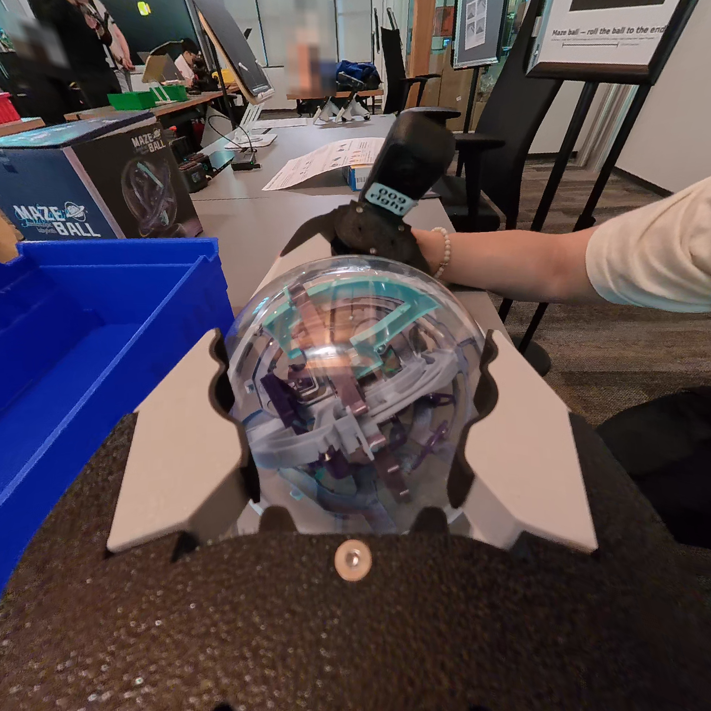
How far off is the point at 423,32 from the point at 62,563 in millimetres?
4280

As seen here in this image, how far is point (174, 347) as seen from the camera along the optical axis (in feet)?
0.772

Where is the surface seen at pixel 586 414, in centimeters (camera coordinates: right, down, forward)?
(84.1, 21.4, 108.7)

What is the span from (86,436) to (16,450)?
0.170 m

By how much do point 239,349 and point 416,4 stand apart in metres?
4.191

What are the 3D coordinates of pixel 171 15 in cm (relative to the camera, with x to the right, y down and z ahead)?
(-288.8, -533.7, 468.6)

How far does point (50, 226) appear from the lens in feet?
1.342

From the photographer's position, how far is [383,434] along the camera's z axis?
4.70 inches

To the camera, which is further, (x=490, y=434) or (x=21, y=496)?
(x=21, y=496)

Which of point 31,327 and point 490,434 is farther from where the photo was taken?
point 31,327

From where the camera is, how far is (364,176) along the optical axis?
68.1 cm

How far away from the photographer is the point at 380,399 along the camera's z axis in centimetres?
11.7

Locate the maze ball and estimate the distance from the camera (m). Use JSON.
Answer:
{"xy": [354, 388], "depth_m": 0.117}

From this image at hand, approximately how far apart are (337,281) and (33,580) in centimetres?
12.1

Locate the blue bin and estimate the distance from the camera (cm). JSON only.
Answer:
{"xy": [96, 346], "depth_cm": 34.0}

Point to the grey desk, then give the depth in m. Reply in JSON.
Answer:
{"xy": [246, 227], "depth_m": 0.571}

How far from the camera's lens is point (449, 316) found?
13.4 cm

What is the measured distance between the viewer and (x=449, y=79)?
4140 millimetres

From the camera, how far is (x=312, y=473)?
12.1 centimetres

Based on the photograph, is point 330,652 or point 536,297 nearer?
point 330,652
